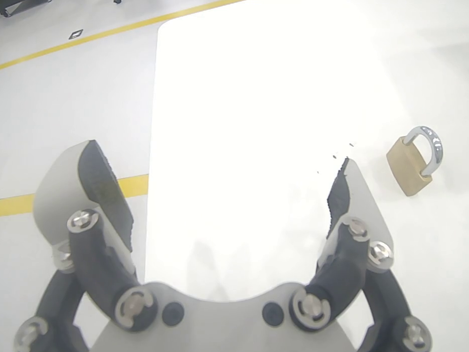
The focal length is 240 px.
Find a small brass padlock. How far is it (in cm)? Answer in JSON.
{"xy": [408, 168], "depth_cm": 20.2}
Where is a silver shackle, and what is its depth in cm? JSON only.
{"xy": [433, 148], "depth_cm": 17.3}
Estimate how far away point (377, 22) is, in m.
0.343
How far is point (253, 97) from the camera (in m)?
0.312
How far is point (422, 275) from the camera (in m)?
0.182
